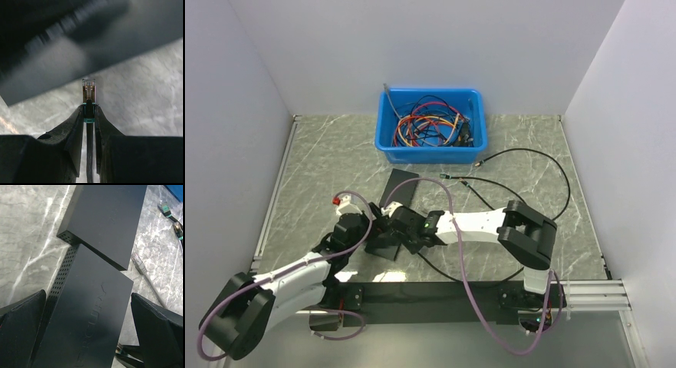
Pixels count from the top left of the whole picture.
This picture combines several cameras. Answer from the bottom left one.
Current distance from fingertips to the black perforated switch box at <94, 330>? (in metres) Close to 0.043 m.
